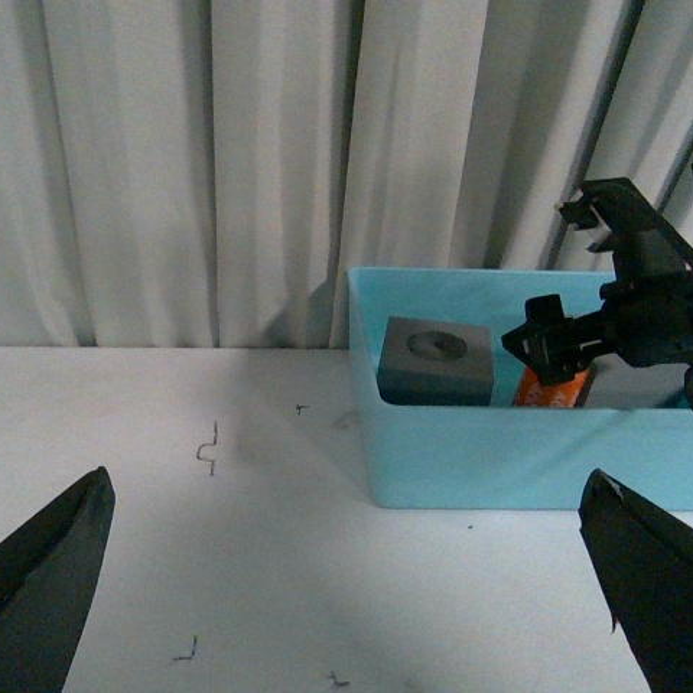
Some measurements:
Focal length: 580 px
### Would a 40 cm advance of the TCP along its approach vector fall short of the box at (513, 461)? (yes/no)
no

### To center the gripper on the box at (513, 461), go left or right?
That's right.

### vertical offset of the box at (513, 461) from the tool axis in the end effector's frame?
Move 19.9 cm down.

